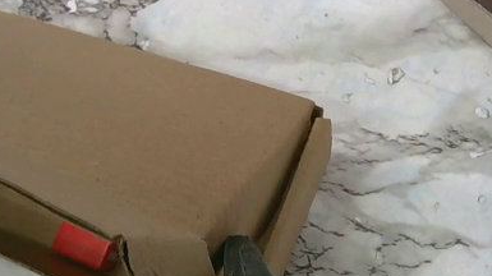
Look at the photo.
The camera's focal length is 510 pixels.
What's the range from the camera to the box seen at (33, 128) in centimeters?
14 cm
From the jaws, how far left or right is the box seen at (33, 128) in centimeters?
left by 5 cm
